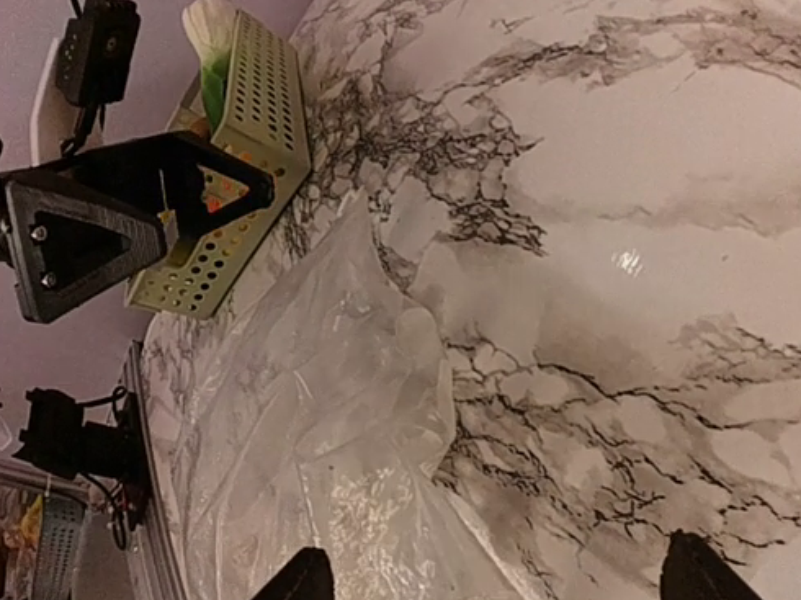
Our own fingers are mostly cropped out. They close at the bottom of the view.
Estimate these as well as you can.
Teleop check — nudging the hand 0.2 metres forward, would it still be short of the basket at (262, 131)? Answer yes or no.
yes
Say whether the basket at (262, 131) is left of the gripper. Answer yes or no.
yes
